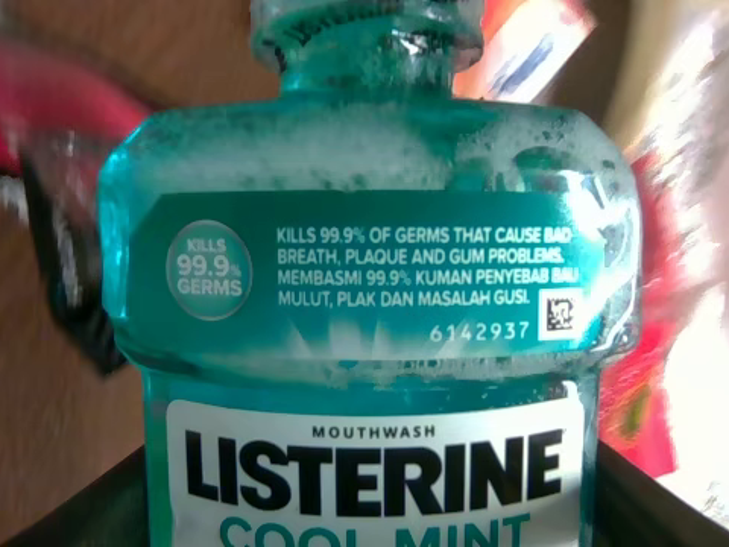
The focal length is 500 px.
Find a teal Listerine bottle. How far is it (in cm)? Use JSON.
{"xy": [369, 233], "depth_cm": 5.8}
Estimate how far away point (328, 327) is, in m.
0.058
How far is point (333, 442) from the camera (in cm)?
5.9
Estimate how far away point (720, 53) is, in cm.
16.9
